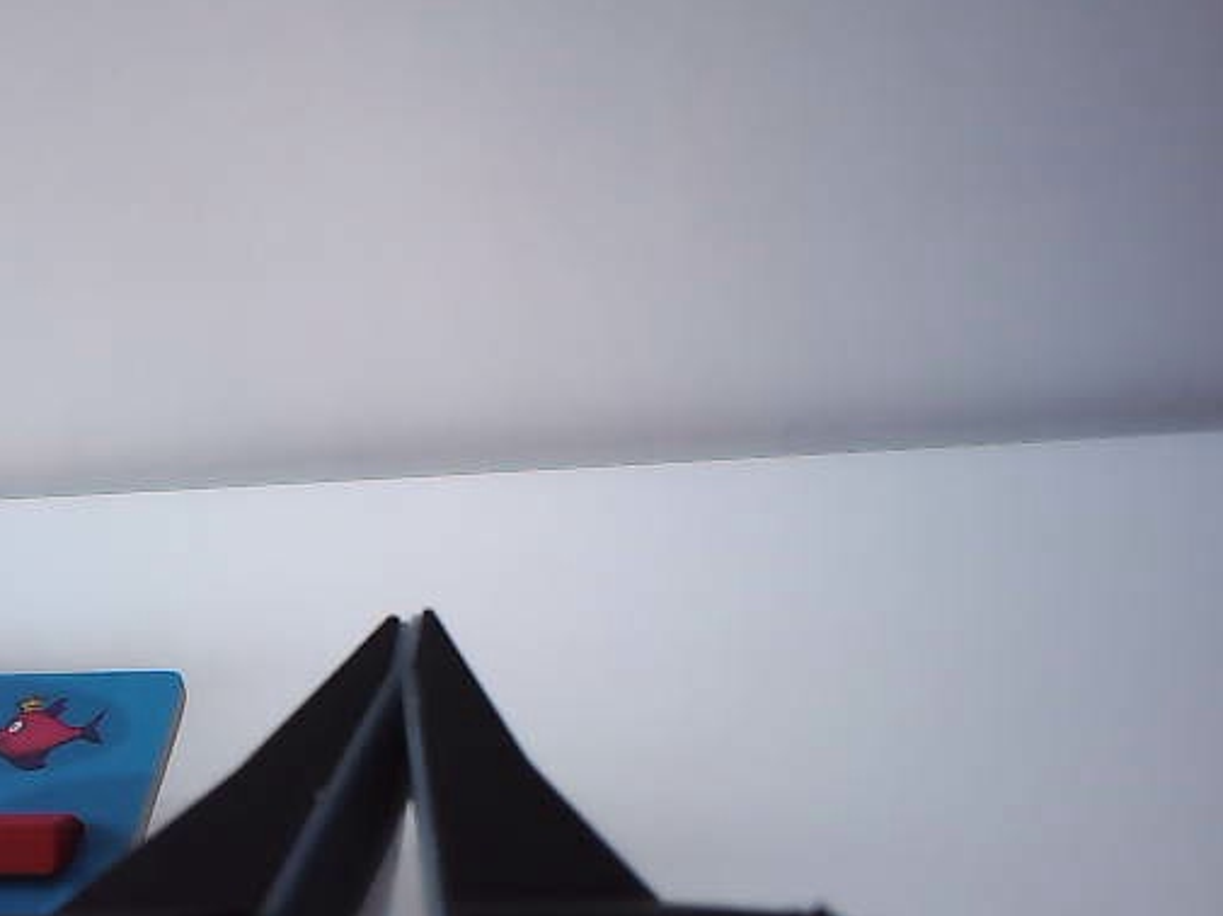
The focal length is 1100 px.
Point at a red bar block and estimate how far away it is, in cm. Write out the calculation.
Location: (6, 844)
Opposite edges: (4, 815), (4, 878)
Span in the image = 878 − 815 = 63 px
Actual span ≈ 1.4 cm
Depth = focal length × actual span / span in the image = 1100 × 1.4 / 63 = 24.4 cm
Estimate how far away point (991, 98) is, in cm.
51.4
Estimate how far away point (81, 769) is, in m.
0.285
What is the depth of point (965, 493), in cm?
52.0
